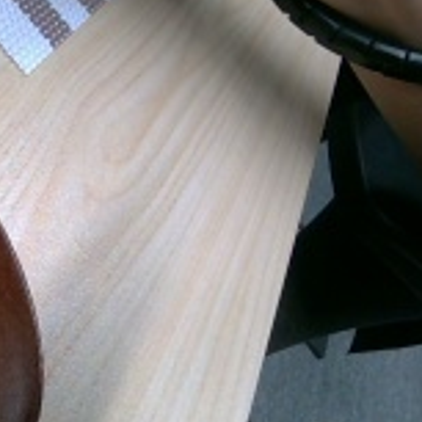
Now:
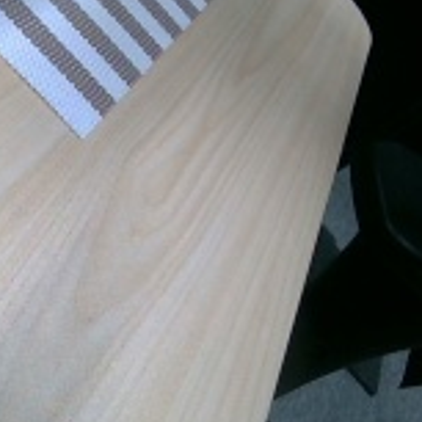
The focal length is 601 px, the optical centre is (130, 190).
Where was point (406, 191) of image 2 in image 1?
[388, 158]
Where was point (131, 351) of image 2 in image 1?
[81, 351]
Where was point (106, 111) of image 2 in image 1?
[59, 42]
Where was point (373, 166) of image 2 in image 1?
[354, 130]
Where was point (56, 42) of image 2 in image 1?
out of view
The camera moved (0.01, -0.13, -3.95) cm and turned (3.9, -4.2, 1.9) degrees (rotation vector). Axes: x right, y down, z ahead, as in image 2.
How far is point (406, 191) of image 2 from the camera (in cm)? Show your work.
In image 1: (388, 158)
Lens distortion: small
With the camera's turn undone = (388, 158) rotated by (-3.9, 4.2, -1.9) degrees = (441, 189)
Disparity in x = 441 − 406 = 35 px
Pixels from centre = 441 − 130 = 311 px
Depth = (focal length × move right − pixels from centre × move ahead) / disparity = (601 × 0.01 − 311 × (-3.95)) / 35 = (6.01 − (-1228.45)) / 35 = 1234.46 / 35 = 35.3 cm
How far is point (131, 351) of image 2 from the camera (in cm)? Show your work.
In image 1: (81, 351)
Lens distortion: small
With the camera's turn undone = (81, 351) rotated by (-3.9, 4.2, -1.9) degrees = (131, 396)
Disparity in y = 396 − 351 = 45 px
Pixels from centre = 396 − 190 = 206 px
Depth = (focal length × move down − pixels from centre × move ahead) / disparity = (601 × (-0.13) − 206 × (-3.95)) / 45 = (-78.13 − (-813.7)) / 45 = 735.57 / 45 = 16.3 cm
